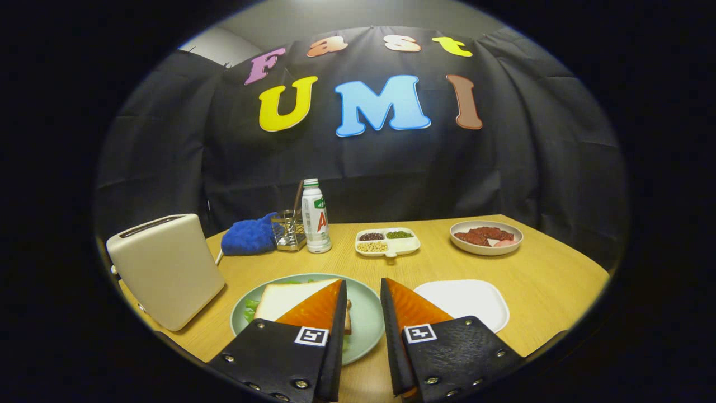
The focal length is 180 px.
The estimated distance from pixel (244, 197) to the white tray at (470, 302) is 96 cm.
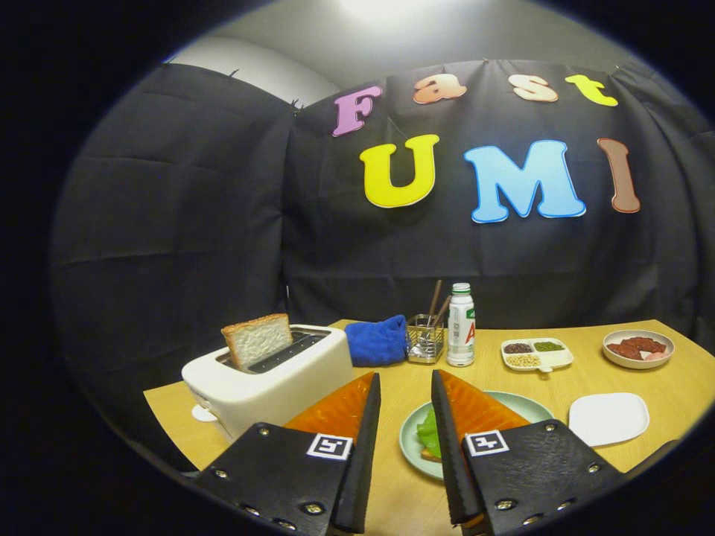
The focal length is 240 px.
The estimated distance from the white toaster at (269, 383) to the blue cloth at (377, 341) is 38 cm.
